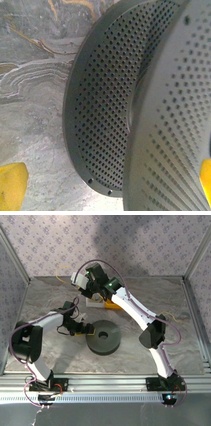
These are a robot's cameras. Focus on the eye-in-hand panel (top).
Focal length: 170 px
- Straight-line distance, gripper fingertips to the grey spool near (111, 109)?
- The gap is 55 millimeters.
